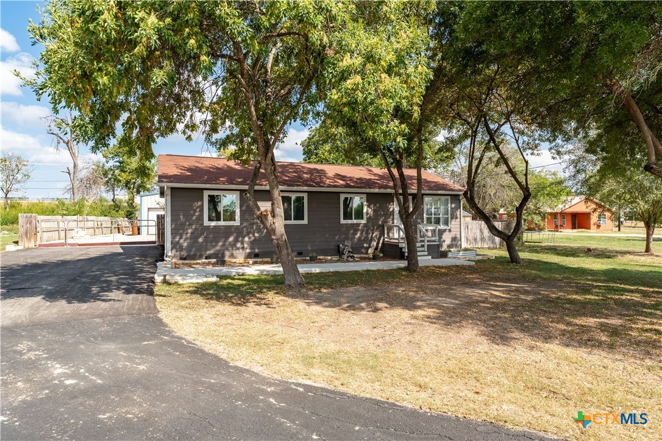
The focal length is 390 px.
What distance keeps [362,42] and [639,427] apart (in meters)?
6.85

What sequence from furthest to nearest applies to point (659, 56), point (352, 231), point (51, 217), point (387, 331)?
point (51, 217), point (352, 231), point (659, 56), point (387, 331)

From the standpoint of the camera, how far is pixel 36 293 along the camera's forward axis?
8523mm

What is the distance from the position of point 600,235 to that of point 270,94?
127 ft

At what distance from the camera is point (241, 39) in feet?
23.7

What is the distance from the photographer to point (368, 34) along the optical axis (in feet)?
25.5

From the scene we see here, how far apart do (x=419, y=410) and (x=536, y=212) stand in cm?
3085

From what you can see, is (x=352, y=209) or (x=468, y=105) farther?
(x=352, y=209)

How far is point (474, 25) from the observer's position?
8.91 m

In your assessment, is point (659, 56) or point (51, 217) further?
point (51, 217)

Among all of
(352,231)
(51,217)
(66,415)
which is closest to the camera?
(66,415)

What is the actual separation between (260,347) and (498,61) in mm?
9501

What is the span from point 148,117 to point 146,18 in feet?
9.22

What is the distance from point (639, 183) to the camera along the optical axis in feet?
60.8

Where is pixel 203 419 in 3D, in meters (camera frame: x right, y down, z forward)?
(-1.08, 1.69, 3.29)

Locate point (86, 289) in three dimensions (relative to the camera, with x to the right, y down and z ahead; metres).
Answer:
(-5.71, 1.62, 9.03)

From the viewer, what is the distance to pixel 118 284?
9.82 meters

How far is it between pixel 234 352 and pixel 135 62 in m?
5.08

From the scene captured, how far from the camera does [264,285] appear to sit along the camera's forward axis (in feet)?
32.5

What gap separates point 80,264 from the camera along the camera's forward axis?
13.3m

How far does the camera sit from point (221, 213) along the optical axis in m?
13.7

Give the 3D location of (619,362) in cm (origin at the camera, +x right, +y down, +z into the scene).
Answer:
(355, 175, 476)

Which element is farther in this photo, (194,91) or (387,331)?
(194,91)
